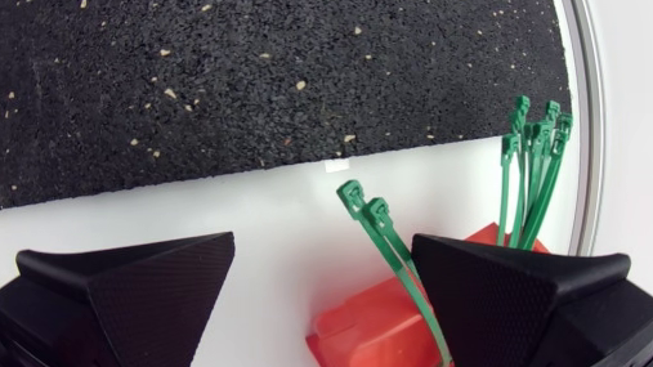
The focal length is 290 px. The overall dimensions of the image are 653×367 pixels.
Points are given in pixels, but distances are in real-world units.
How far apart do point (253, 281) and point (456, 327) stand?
0.12 metres

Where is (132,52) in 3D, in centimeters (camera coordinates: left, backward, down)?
(9.3, -10.7, -6.1)

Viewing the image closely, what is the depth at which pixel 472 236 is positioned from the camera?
15.0 centimetres

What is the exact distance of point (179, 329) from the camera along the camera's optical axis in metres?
0.07

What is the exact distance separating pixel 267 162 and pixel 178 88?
2.24 inches

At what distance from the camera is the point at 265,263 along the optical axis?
0.16 m

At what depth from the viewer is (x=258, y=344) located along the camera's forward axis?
17.0 centimetres

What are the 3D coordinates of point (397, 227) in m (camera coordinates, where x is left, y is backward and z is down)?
(-0.047, -0.191, 0.030)

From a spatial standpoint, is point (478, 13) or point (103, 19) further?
point (478, 13)

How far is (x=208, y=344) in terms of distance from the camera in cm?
15.7

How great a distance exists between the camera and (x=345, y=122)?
0.501ft

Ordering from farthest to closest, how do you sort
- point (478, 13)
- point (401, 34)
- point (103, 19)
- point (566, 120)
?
point (478, 13), point (401, 34), point (566, 120), point (103, 19)

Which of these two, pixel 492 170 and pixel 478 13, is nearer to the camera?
pixel 478 13

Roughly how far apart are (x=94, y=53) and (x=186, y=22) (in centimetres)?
5.0

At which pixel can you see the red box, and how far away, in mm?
(376,332), 114 mm

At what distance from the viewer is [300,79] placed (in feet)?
0.46

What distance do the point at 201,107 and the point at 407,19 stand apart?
0.13 metres

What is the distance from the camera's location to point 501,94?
19.7 centimetres
